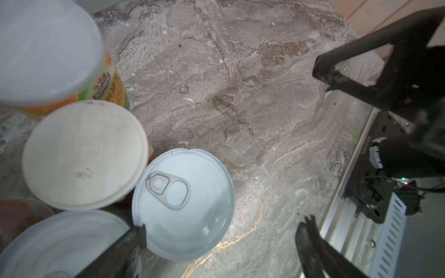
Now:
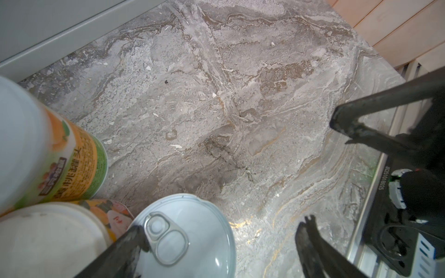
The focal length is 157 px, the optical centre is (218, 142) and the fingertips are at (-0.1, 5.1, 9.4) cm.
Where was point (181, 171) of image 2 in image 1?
[192, 119]
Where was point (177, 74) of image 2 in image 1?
[189, 40]
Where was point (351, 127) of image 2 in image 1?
[330, 74]
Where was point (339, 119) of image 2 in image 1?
[319, 68]
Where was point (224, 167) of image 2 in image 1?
[229, 121]
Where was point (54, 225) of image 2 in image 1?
[109, 113]
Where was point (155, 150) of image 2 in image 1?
[170, 100]
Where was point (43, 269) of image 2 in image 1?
[102, 139]
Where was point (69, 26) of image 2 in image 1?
out of view
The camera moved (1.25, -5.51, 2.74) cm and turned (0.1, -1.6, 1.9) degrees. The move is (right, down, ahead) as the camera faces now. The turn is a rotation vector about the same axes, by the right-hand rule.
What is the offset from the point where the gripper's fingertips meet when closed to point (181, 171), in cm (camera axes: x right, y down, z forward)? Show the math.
Match in image 1: (192, 119)
Lens distortion: small, but non-square pixels can throw off triangulation
Depth ~ 17.3 cm
Right of the camera ~ -4.1 cm
Down from the camera ~ 2.9 cm
From the fingertips = (right, down, depth) - fingertips = (-4.1, 2.9, 17.3) - (-0.1, 5.1, 9.4) = (-4.0, -2.2, 7.9) cm
Between the fingers? no
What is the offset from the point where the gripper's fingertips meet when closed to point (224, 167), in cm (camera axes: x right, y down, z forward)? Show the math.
Match in image 1: (229, 121)
Lens distortion: small
Corrected for the turn = (229, 121) rotated by (-0.1, 1.6, -1.9) degrees = (233, 121)
Parallax in y = 121 - 167 = -46 px
Pixels from centre = 121 - 142 = -21 px
Depth = (focal length * move down - pixels from centre * move ahead) / parallax = (157 * (-5.51) - (-21) * 2.74) / (-46) = (-865.07 - (-57.54)) / (-46) = -807.53 / (-46) = 17.6 cm
Right of the camera ~ 0.8 cm
Down from the camera ~ 2.6 cm
From the fingertips = (right, down, depth) - fingertips = (0.8, 2.6, 17.6) - (-0.1, 5.1, 9.4) = (0.9, -2.5, 8.2) cm
Between the fingers? no
